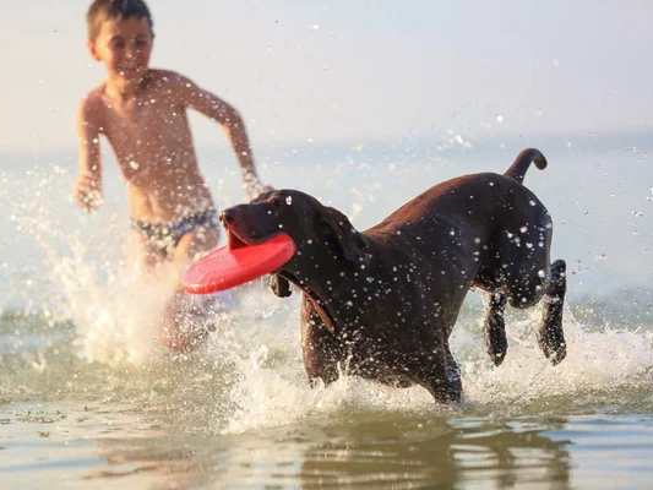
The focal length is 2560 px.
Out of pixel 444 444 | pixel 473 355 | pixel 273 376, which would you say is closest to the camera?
pixel 444 444

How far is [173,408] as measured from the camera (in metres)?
12.7

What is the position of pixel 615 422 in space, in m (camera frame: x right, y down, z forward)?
(1.23, 0.75, 10.86)

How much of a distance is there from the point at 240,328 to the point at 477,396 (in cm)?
572

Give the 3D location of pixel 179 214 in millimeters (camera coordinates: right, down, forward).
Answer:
(-953, -194, 16560)

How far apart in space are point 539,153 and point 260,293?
3476 millimetres

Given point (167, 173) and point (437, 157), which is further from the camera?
point (167, 173)

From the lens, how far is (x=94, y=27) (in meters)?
17.3

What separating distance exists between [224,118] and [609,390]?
465 cm

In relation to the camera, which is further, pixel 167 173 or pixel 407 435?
pixel 167 173

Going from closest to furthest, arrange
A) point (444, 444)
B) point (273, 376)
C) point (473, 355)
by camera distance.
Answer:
point (444, 444) → point (273, 376) → point (473, 355)

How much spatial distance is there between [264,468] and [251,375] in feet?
8.57

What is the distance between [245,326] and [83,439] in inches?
280

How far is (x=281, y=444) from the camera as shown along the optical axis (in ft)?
34.0

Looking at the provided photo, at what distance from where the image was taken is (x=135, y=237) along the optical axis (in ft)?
55.4

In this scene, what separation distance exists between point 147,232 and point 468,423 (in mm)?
6132

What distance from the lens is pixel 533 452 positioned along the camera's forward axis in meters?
9.75

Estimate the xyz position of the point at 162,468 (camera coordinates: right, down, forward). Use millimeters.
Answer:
(-624, 849, 9709)

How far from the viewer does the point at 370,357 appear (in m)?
10.7

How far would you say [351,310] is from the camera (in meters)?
10.4

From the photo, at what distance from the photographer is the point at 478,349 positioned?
16613 millimetres

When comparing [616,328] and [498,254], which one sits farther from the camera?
[616,328]

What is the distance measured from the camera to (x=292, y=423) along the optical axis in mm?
11109
